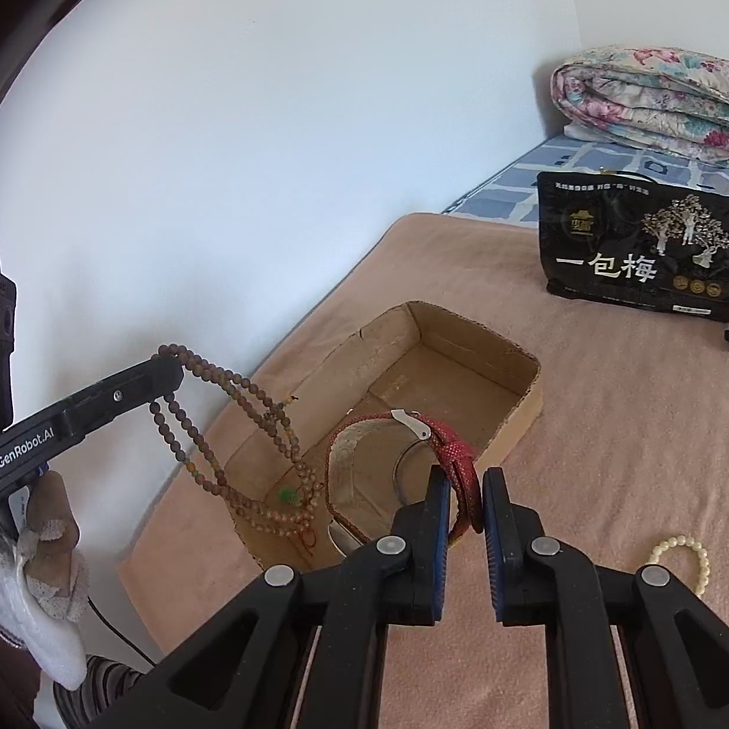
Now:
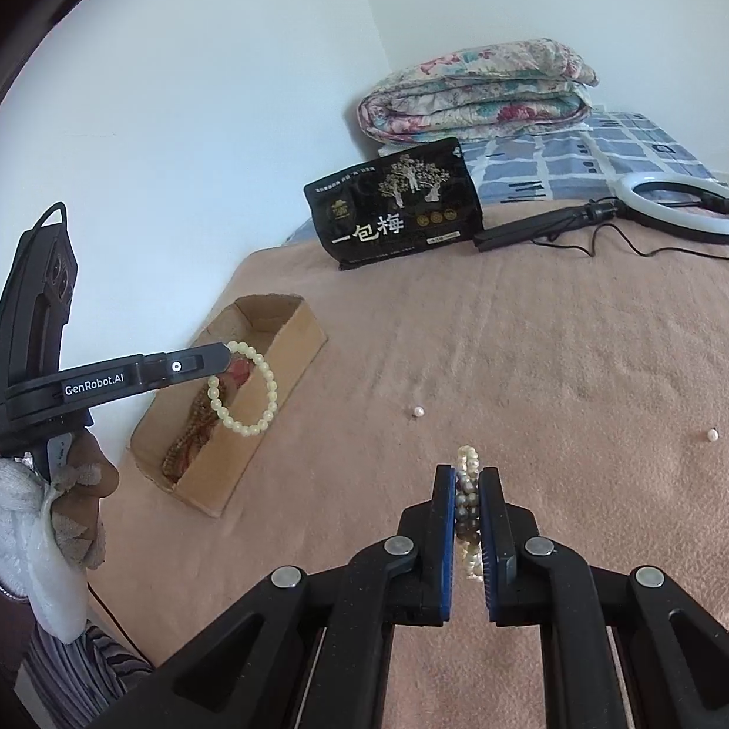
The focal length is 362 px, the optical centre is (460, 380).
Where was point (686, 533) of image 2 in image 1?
out of view
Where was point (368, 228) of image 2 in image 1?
[609, 261]
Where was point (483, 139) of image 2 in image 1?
[683, 156]
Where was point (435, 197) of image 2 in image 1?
[706, 262]
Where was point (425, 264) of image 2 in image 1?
[667, 338]
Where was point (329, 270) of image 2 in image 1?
[533, 285]
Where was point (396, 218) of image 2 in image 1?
[649, 264]
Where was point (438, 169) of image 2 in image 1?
[722, 231]
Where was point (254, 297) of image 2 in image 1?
[445, 313]
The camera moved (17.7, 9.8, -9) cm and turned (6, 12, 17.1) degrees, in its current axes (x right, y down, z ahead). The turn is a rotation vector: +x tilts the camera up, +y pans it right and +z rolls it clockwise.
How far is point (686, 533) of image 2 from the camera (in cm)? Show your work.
Same point in image 1: out of view, so can't triangulate
Estimated depth ≈ 19.1 cm
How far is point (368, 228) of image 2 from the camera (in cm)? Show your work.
Same point in image 1: (609, 261)
Lens distortion: too large to triangulate
Estimated depth ≈ 47.4 cm
